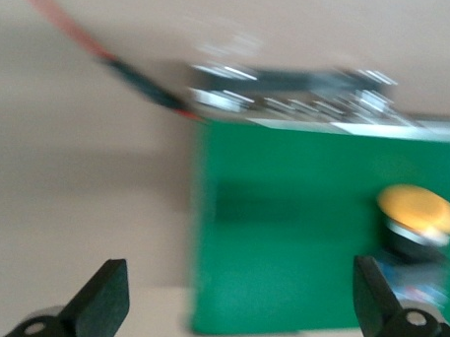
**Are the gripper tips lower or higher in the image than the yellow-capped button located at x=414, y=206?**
lower

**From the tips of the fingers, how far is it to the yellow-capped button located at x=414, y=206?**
12.3 centimeters

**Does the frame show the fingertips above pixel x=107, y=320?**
yes

